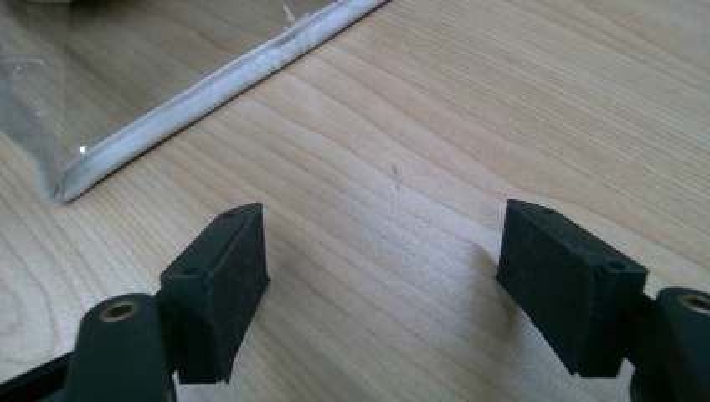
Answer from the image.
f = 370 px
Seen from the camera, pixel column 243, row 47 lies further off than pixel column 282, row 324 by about 5.5 cm.
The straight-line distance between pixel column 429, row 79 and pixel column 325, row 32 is 4.9 cm.
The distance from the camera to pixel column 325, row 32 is 15.6 cm.
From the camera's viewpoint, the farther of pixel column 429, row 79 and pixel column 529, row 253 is pixel column 429, row 79.
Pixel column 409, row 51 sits 15.5 cm from the camera.
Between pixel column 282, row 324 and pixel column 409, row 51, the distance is 12.0 cm.
